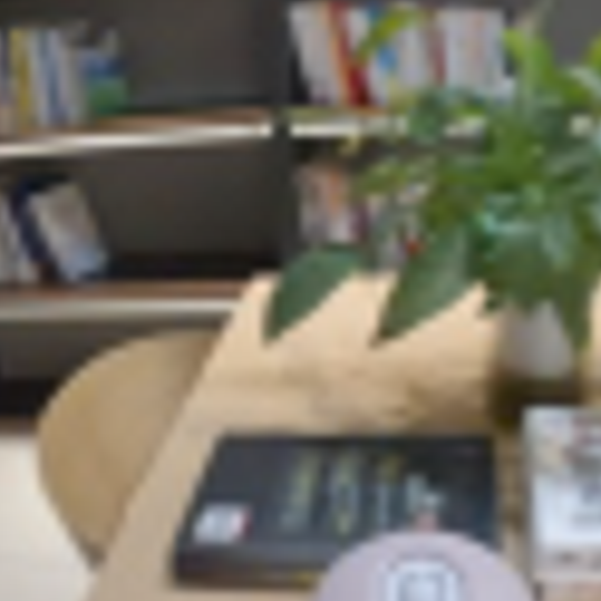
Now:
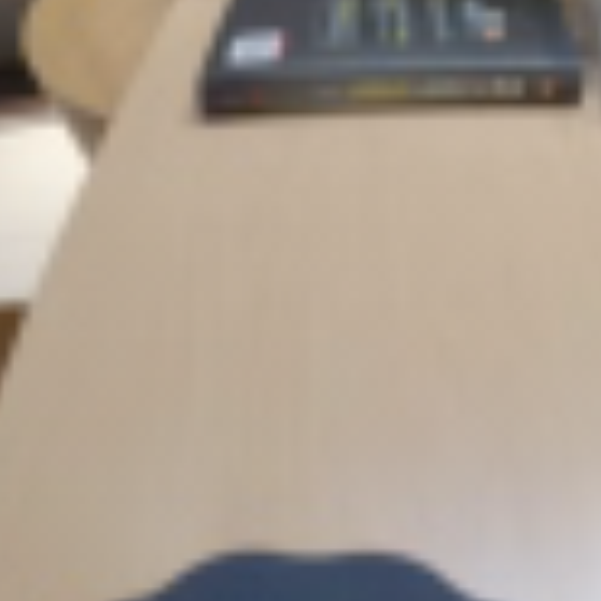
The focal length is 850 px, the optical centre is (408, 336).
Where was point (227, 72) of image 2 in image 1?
[195, 546]
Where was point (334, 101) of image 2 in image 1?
[284, 582]
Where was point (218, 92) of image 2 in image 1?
[187, 561]
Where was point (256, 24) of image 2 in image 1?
[225, 496]
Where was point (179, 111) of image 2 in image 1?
[155, 570]
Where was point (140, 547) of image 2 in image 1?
out of view
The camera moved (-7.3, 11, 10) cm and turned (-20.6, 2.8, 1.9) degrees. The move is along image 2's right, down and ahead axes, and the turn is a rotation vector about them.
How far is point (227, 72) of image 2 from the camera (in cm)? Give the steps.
Same point in image 1: (195, 546)
Lens distortion: too large to triangulate
Depth by eye ≈ 51.8 cm
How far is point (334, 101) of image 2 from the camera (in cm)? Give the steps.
Same point in image 1: (284, 582)
Lens distortion: too large to triangulate
Depth by eye ≈ 52.4 cm
